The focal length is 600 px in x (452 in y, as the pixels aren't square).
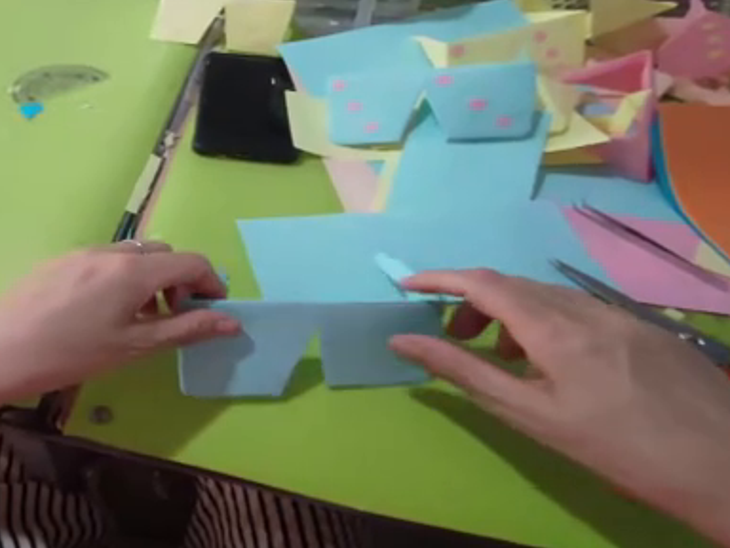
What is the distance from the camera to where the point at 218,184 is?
1.345 ft

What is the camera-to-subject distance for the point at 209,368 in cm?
30.5

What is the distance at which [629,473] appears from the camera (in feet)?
0.905

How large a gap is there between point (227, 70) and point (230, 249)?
0.771 ft

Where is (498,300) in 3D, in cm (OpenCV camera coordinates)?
(4.9, 1.2, 29.6)

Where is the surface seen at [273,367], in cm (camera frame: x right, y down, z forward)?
(-4.3, 6.1, 31.5)

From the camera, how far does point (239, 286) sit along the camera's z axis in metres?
0.362

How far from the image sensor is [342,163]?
0.455m

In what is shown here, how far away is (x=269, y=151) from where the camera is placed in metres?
0.440

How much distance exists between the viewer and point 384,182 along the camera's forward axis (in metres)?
0.452

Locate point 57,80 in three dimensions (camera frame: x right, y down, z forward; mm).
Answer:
(-234, -206, 427)

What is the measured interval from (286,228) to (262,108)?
0.485 feet

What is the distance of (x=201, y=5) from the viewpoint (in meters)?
0.490

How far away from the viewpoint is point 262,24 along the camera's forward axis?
1.658ft
